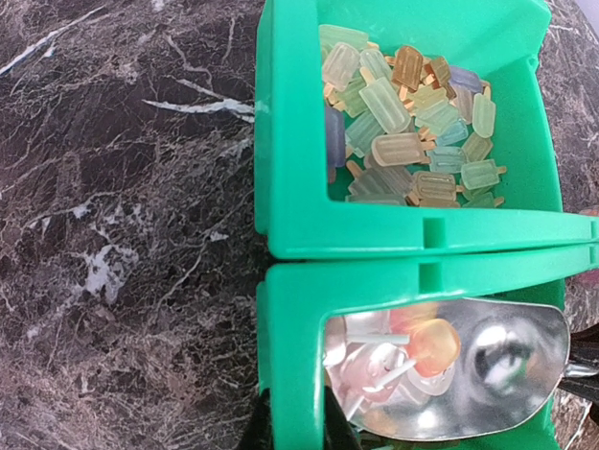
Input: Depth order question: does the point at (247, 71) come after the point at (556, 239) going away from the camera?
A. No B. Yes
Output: B
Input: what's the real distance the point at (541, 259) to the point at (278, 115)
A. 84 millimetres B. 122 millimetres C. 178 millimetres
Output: A
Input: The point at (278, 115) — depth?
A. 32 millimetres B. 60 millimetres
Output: B
